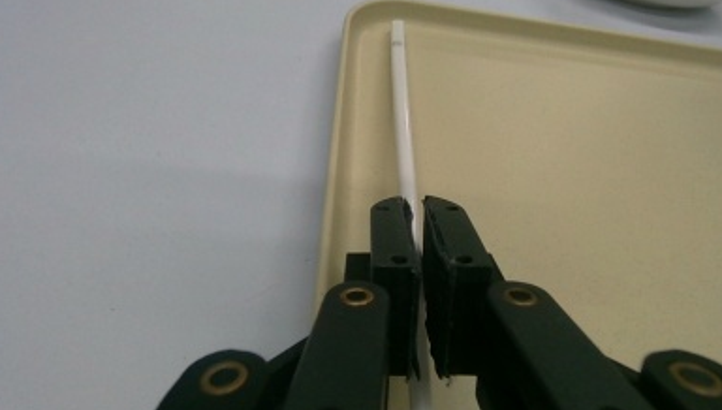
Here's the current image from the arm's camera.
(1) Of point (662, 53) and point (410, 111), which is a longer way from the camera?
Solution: point (662, 53)
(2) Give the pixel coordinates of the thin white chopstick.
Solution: (403, 115)
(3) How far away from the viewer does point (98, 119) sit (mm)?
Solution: 156
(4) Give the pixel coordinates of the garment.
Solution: Not in this picture.
